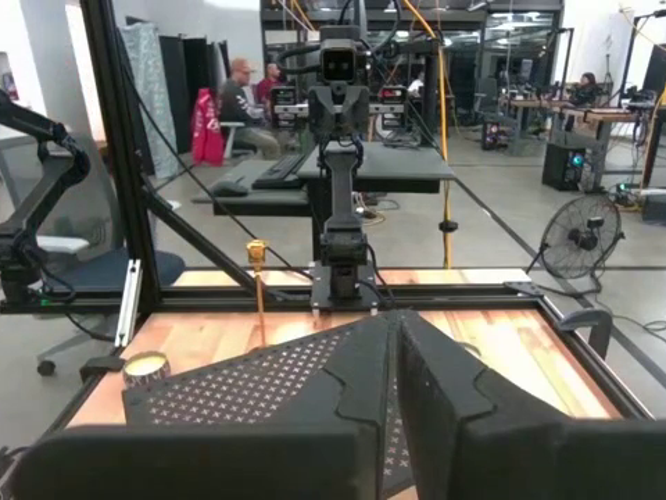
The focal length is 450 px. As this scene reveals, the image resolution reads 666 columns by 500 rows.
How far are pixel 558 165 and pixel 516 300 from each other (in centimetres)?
448.7

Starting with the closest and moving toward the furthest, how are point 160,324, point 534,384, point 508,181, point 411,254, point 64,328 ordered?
point 534,384 → point 160,324 → point 64,328 → point 411,254 → point 508,181

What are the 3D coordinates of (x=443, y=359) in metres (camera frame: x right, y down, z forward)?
(0.019, 0.019, 0.077)

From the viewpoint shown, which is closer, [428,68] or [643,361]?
[428,68]

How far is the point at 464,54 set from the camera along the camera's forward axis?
591.5 cm

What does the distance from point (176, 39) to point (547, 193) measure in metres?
4.752

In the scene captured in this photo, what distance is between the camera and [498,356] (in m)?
0.697

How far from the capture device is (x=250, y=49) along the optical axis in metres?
5.787

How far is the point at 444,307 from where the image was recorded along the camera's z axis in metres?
0.839

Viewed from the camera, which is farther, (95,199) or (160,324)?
(95,199)

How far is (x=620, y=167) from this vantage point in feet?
15.621

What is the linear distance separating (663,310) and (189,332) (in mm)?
2687

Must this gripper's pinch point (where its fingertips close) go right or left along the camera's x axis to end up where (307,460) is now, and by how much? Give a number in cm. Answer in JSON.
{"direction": "left", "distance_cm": 1.7}

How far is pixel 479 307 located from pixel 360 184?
0.576 meters

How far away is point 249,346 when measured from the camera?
0.742 meters

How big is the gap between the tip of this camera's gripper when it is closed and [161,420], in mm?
357

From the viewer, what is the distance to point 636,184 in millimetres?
4265

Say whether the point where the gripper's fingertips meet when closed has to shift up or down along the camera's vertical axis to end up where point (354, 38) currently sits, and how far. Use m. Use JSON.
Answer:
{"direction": "up", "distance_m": 0.311}

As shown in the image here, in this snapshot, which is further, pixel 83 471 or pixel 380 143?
pixel 380 143

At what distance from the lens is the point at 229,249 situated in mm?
3260

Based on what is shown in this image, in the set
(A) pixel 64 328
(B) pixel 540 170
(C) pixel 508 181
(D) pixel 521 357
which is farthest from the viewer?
(B) pixel 540 170

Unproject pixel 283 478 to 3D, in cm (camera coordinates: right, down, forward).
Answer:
(-0.4, 1.8, 3.5)

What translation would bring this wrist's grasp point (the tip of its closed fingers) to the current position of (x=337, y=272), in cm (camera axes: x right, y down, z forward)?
(-0.5, 2.3, 72.4)

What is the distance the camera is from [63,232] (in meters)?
1.906

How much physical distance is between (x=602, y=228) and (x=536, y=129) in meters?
3.979

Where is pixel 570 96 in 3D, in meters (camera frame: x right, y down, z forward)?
(2.703, -1.740, 4.981)

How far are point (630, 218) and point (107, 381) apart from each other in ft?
14.442
